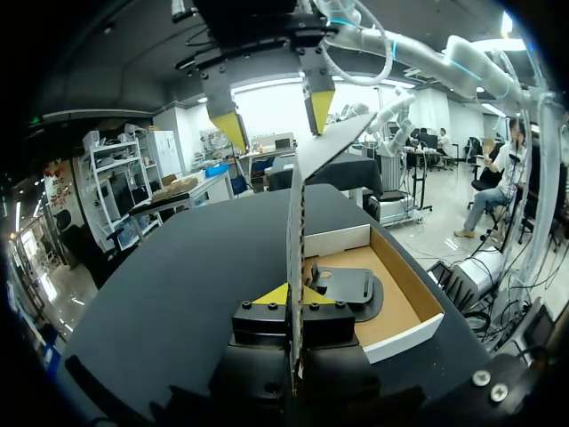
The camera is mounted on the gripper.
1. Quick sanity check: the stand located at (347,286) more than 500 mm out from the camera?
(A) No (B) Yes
A
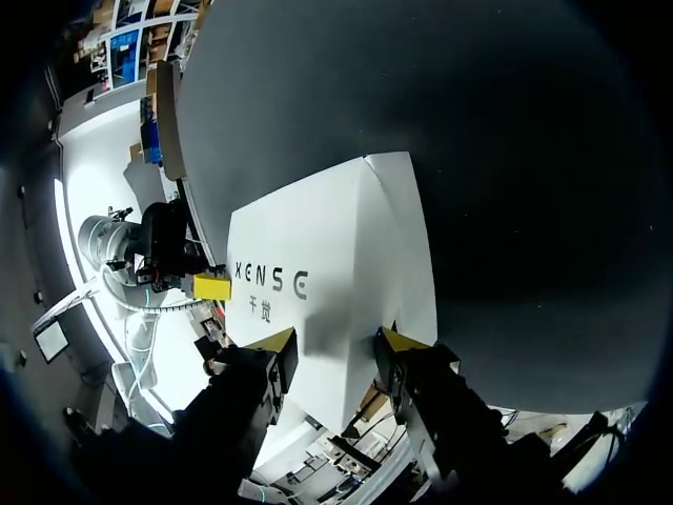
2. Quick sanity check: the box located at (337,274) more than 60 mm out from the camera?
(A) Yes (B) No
A
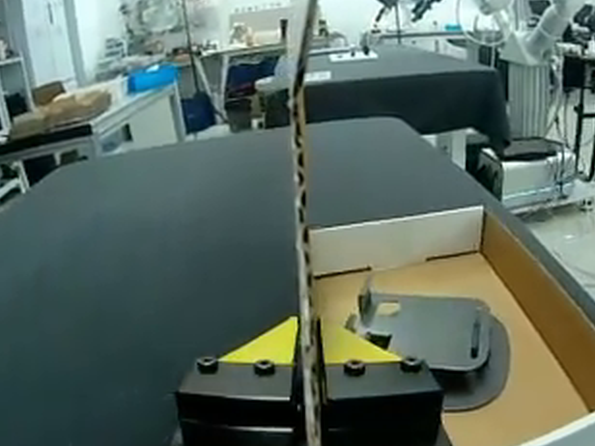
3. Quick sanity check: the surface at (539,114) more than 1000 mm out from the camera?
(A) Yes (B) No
A
